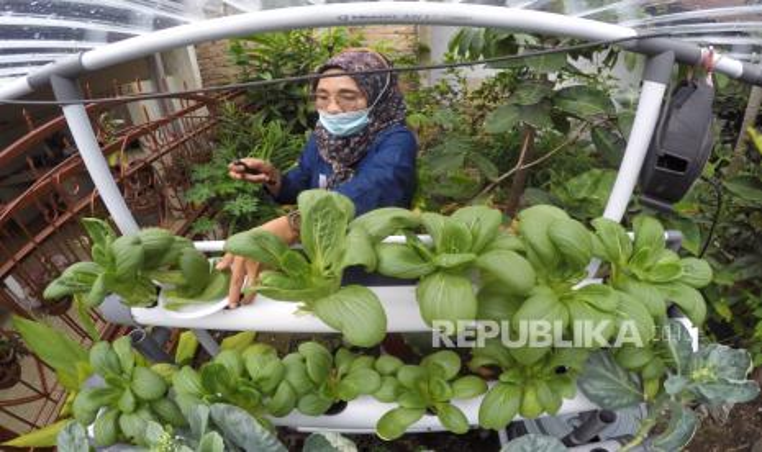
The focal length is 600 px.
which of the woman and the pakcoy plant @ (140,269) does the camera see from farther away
the woman
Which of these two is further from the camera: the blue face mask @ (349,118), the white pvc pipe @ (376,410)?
the blue face mask
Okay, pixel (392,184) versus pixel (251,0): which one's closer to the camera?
pixel (251,0)
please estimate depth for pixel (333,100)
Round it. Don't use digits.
one hundred thirty-seven centimetres
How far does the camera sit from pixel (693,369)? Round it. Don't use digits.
ninety-six centimetres
